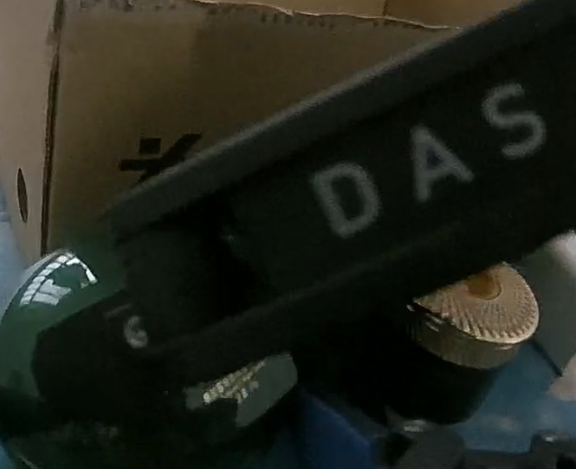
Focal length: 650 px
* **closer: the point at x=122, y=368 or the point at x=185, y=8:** The point at x=122, y=368.
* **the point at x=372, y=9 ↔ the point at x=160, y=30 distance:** 35.5 cm.
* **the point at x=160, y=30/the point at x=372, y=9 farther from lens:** The point at x=372, y=9.
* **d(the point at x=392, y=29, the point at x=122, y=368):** 14.0 cm.
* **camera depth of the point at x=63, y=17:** 15.3 cm.
